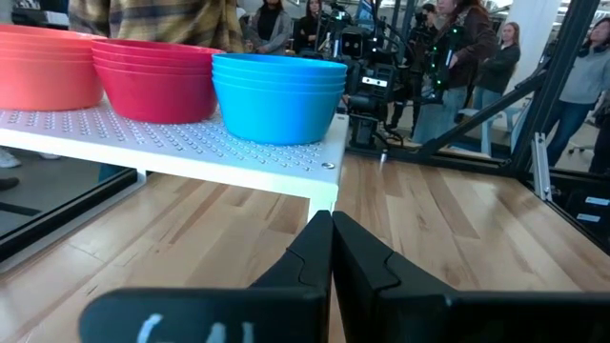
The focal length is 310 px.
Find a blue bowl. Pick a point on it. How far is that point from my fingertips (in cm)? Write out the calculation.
Where the fingertips would meet: pixel (336, 228), depth ≈ 11.0 cm
Blue bowl: pixel (280, 118), depth ≈ 26.5 cm
Forward = object depth - fingertip depth = 26.5 - 11.0 = 15.5 cm
Right of the fingertips ≈ -3.3 cm
Down from the fingertips ≈ -6.7 cm
Total distance = √(forward² + right² + down²) = √(15.5² + (-3.3)² + (-6.7)²) = 17.2 cm
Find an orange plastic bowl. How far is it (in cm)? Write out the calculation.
Location: (43, 85)
Edge pixels: (51, 61), (51, 110)
Apparent size = 110 - 61 = 49 px
Real size ≈ 4.7 cm
Distance = focal length × real size / apparent size = 310 × 4.7 / 49 = 29.7 cm
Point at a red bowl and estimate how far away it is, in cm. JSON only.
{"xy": [153, 98], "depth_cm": 27.6}
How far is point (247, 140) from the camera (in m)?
0.28
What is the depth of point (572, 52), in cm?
62.6
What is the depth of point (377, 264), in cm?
6.8
